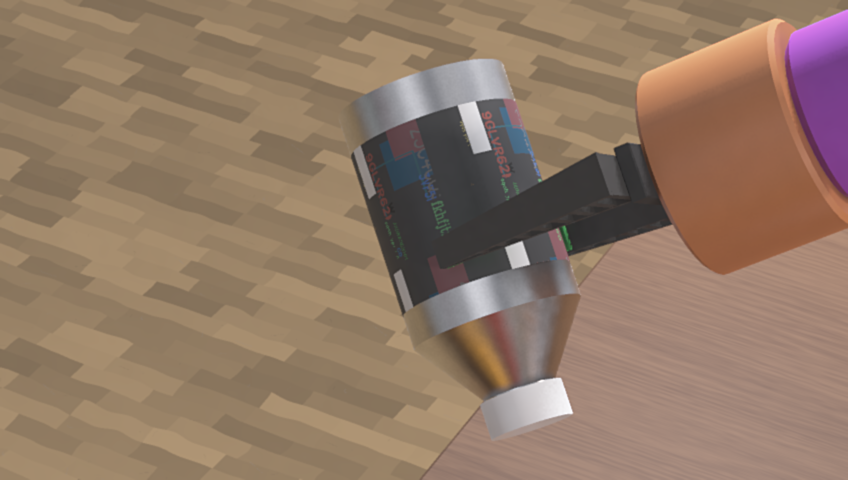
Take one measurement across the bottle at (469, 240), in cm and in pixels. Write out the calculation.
True size ≈ 13.0 cm
Edge pixels: (414, 74), (533, 429)
Size in pixels = √((533 − 414)² + (429 − 74)²) = 374 px
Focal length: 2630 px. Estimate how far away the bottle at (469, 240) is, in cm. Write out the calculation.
Depth = focal length × true size ÷ size in pixels = 2630 × 13.0 ÷ 374 = 91.4 cm
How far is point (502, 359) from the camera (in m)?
0.906
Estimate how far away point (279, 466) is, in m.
2.008
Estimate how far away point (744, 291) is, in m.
1.134
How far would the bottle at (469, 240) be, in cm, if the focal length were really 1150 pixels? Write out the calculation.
Depth = focal length × true size ÷ size in pixels = 1150 × 13.0 ÷ 374 = 40.0 cm
